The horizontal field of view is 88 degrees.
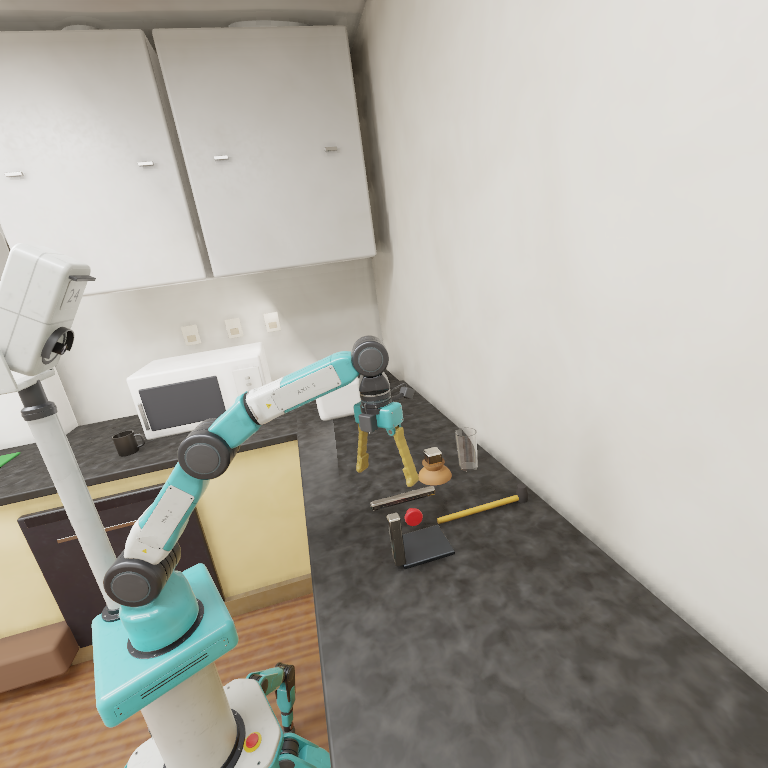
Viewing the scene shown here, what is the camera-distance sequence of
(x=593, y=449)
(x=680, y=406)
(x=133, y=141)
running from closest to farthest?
(x=680, y=406)
(x=593, y=449)
(x=133, y=141)

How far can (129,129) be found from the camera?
66.12 inches

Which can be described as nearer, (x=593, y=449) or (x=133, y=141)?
(x=593, y=449)

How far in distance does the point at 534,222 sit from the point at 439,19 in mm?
770

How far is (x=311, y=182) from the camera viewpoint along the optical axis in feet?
6.242

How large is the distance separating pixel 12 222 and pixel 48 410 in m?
1.391

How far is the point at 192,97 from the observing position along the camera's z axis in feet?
5.591

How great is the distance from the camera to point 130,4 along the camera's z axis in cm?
158.5

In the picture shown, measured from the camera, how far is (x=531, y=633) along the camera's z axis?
2.413 feet

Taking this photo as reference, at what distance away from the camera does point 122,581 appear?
32.55 inches

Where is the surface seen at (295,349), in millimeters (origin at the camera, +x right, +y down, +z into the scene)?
(-601, -234, 2683)

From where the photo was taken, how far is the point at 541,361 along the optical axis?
3.370ft

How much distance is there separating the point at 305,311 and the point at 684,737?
2.485 m

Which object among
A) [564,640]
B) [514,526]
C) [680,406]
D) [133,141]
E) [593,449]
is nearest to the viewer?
[680,406]

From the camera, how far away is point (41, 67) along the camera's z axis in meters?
1.561

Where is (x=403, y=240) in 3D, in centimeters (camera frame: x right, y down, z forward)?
(9.5, -69.9, 192.2)

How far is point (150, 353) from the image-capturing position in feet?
8.102

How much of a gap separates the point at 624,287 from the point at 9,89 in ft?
7.576

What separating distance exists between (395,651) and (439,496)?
1.638ft

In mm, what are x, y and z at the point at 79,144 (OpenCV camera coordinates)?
(-1274, -1002, 1652)

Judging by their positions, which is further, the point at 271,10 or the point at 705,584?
the point at 271,10

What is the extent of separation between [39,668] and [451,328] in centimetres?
224.9

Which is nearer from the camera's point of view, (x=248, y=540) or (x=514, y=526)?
(x=514, y=526)
